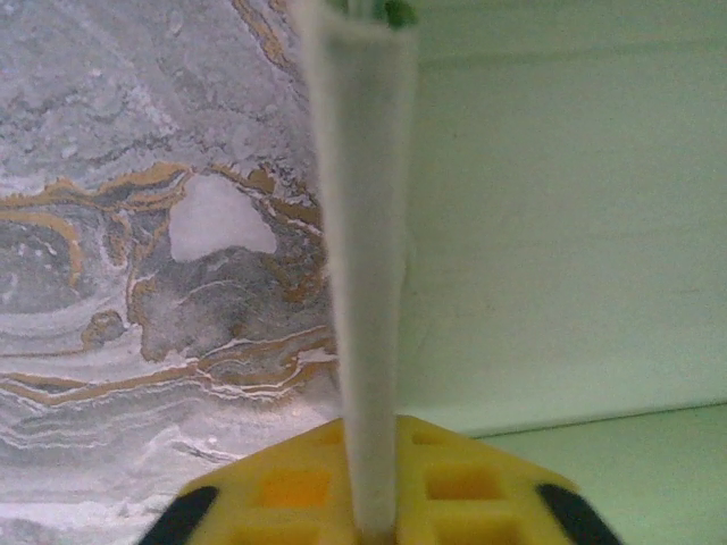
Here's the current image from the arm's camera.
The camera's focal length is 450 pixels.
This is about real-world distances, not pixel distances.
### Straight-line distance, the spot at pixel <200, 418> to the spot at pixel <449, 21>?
My estimate is 0.100 meters.

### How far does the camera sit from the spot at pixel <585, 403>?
Roughly 0.112 meters.

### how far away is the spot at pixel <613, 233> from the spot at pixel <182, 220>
About 0.094 meters, straight-line.

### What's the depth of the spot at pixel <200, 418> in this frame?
Approximately 0.103 meters.

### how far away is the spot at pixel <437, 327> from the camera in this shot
Estimated at 0.102 meters.

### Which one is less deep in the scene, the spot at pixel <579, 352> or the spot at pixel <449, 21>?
That would be the spot at pixel <449, 21>.

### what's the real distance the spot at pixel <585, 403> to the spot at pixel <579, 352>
0.015 meters

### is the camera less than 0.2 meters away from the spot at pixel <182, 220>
Yep.

